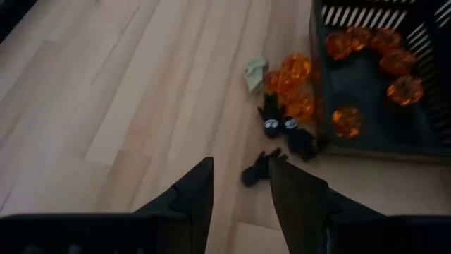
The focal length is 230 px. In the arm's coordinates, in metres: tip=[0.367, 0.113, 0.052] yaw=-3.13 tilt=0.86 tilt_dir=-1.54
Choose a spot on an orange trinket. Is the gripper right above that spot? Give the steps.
Orange trinket: at (404, 91)
Going straight down, the gripper lands at: (244, 195)
Error right in the image ~ 0.133 m
Error up in the image ~ 0.078 m
Image right, in the arm's axes = (cos(yaw), sin(yaw)) = (cos(-3.13), sin(-3.13)) = (-1.000, -0.012)
Image up, in the arm's axes = (-sin(yaw), cos(yaw)) = (0.012, -1.000)
Move = error right * image right + error up * image up = 0.133 * (-1.000, -0.012) + 0.078 * (0.012, -1.000) = (-0.132, -0.080) m
New position = tip + move = (0.367, 0.113) + (-0.132, -0.080) = (0.235, 0.033) m
Distance to move = sqrt((-0.132)**2 + (-0.080)**2) = 0.154 m
Lined up (within 0.02 m)? 0.154 >= 0.02, so no
